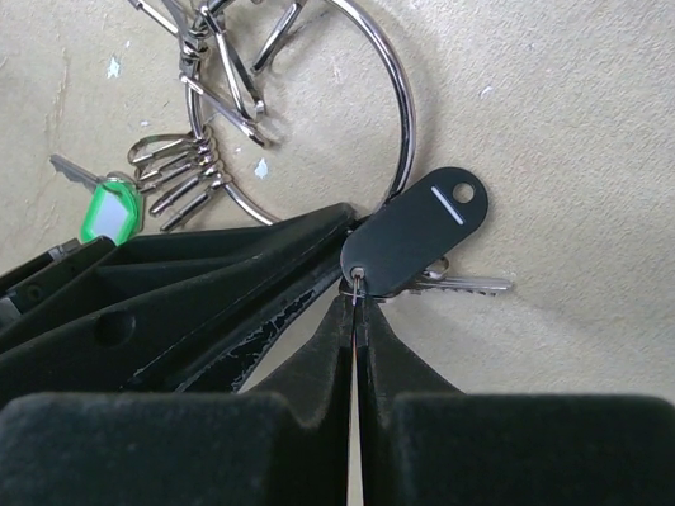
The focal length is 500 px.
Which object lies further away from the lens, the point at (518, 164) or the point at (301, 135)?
The point at (301, 135).
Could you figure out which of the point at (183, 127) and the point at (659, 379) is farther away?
The point at (183, 127).
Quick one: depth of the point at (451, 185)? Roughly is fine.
15 centimetres.
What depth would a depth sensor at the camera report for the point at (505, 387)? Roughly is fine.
17 centimetres.
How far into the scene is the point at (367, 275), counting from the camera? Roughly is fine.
15 centimetres.
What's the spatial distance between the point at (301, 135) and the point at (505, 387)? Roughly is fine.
11 centimetres.
